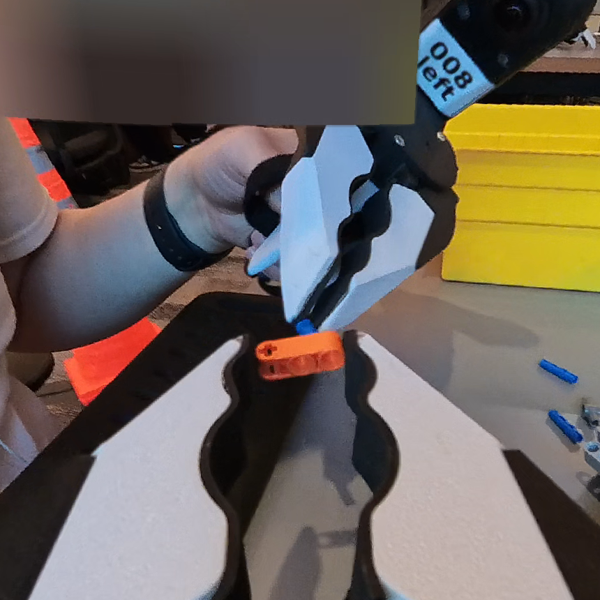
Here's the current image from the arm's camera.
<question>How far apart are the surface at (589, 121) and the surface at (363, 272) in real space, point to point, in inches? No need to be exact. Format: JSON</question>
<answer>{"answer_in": 18}</answer>
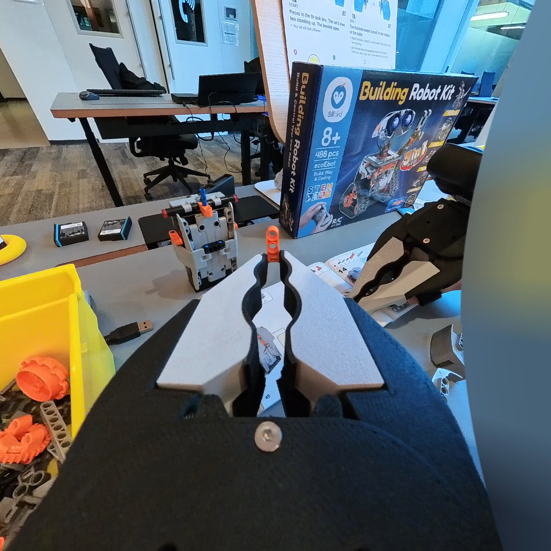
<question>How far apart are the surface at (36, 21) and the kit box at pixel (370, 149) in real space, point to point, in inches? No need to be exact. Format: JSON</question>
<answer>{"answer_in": 175}</answer>
